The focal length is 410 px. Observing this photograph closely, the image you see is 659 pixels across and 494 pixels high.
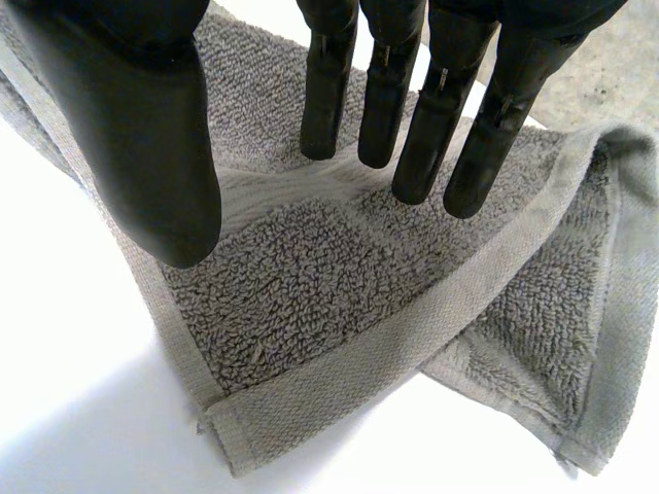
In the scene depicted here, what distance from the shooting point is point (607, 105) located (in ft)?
1.856

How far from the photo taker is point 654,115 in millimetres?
538

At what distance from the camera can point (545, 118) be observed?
0.616m

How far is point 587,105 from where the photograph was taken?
0.579 m

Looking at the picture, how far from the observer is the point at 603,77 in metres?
0.558
